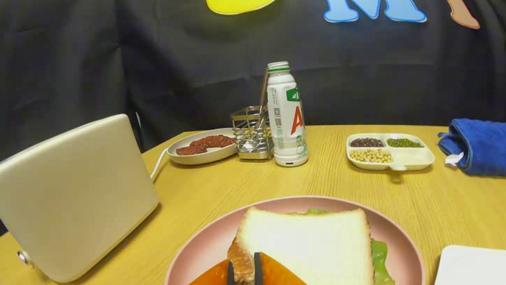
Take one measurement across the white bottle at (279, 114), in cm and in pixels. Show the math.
Actual span ≈ 5.9 cm
Edge pixels: (267, 116), (302, 111)
Span in the image = √((302 − 267)² + (116 − 111)²) = 35 px
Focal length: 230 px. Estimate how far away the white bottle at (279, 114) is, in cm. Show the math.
Distance = focal length × actual span ÷ span in the image = 230 × 5.9 ÷ 35 = 38.8 cm
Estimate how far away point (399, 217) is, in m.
0.21
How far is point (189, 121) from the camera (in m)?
0.80
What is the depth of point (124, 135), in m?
0.25
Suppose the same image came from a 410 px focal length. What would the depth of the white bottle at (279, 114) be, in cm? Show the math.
Distance = focal length × actual span ÷ span in the image = 410 × 5.9 ÷ 35 = 69.1 cm
